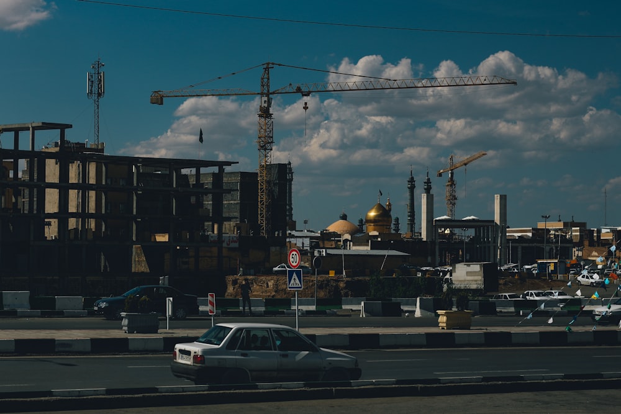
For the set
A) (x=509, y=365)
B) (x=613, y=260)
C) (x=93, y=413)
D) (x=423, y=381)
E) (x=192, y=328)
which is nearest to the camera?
(x=93, y=413)

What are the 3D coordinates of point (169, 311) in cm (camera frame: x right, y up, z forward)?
(-573, -423, 3362)

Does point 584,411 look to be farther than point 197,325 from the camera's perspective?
No

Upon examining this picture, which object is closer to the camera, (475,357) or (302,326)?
(475,357)

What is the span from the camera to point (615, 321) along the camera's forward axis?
44906 millimetres

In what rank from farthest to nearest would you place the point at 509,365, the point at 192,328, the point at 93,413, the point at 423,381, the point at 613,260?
the point at 192,328
the point at 613,260
the point at 509,365
the point at 423,381
the point at 93,413

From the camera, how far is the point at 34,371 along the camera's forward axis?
20.4 metres

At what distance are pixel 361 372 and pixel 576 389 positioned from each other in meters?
4.89

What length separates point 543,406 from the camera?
1644 cm

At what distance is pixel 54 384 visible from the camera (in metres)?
18.0

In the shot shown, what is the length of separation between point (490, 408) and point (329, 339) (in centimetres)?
1239

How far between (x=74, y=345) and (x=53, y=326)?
11.7m

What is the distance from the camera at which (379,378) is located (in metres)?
20.2

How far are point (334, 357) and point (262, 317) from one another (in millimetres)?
27710

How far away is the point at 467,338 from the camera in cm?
3056

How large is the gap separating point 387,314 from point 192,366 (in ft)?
112

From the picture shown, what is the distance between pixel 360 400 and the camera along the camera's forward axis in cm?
1675

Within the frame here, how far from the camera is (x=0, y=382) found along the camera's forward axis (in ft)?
59.5

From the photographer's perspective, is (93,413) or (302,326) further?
(302,326)

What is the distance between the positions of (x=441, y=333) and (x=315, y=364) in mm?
12985

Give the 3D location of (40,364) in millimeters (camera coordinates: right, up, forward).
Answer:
(-7206, -4203, 22078)

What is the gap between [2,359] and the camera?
76.9ft

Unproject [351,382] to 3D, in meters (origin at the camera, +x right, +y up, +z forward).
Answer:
(0.85, -3.67, 17.30)
